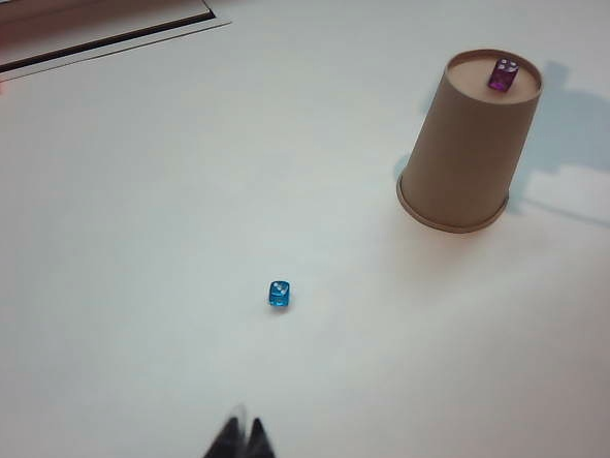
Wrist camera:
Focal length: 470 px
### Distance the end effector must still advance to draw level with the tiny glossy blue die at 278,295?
Around 6.3 inches forward.

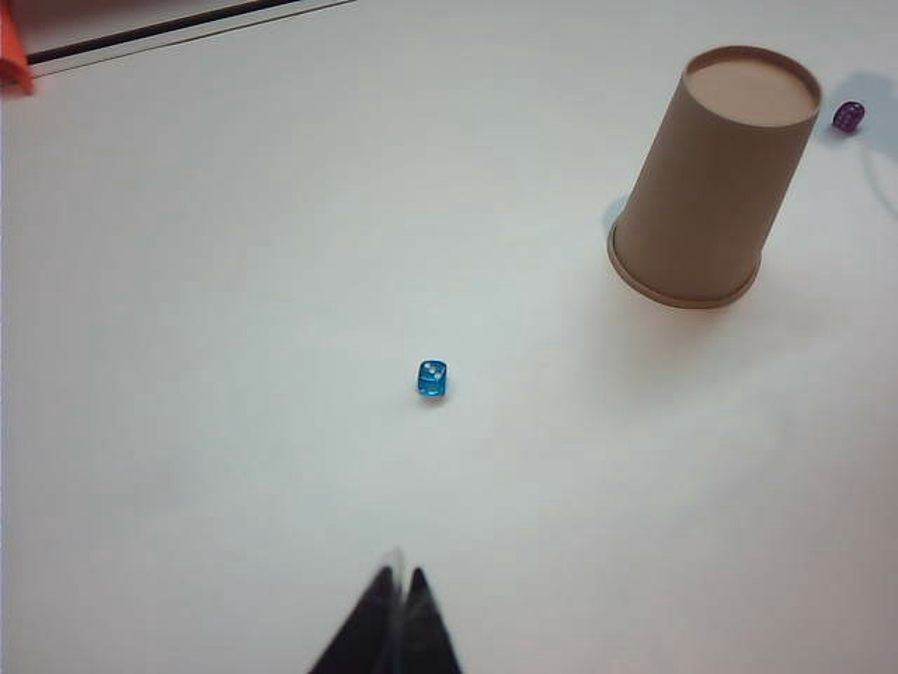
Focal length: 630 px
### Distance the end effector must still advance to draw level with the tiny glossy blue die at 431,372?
Around 6.3 inches forward.

